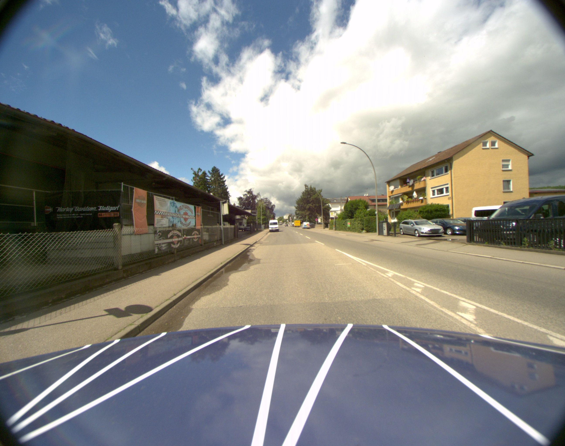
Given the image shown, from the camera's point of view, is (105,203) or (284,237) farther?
(284,237)

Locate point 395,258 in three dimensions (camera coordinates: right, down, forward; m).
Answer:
(4.94, 1.47, 8.77)

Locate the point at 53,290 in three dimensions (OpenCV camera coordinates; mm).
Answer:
(-5202, 1473, 4481)

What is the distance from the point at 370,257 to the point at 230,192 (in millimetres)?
65432

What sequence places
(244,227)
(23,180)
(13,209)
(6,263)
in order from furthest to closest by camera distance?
(244,227) → (23,180) → (6,263) → (13,209)

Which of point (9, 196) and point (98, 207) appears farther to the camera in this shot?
point (9, 196)

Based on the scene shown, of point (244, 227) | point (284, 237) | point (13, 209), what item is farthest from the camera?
point (244, 227)

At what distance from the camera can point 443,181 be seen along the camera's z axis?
2668 centimetres

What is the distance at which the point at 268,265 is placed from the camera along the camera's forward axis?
8.29 m

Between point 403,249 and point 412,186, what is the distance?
2590 cm

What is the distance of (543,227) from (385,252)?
229 inches

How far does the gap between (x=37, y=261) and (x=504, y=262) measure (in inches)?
643

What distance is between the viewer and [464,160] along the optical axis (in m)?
25.0

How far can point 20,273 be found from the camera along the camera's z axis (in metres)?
6.13

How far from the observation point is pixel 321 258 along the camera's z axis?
29.7 ft

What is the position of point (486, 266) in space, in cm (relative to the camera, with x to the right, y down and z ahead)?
(705, 144, 690)

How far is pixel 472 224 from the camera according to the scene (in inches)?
423

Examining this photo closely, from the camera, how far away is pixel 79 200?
644cm

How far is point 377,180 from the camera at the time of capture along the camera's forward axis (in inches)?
812

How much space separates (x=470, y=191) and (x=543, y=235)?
71.9ft

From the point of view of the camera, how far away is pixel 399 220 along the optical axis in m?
32.8

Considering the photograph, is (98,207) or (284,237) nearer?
(98,207)

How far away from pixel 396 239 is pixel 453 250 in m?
6.20
